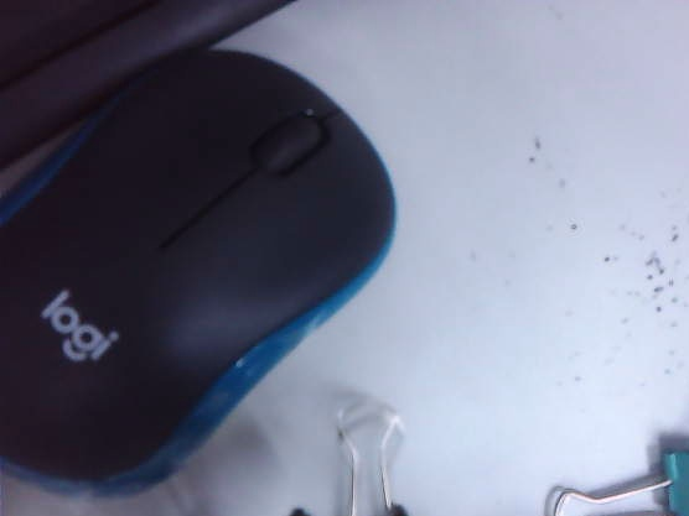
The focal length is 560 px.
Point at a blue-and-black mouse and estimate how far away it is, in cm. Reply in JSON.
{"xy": [213, 213], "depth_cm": 9.6}
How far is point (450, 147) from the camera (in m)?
0.142
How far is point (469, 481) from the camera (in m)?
0.140
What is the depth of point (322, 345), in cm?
13.2
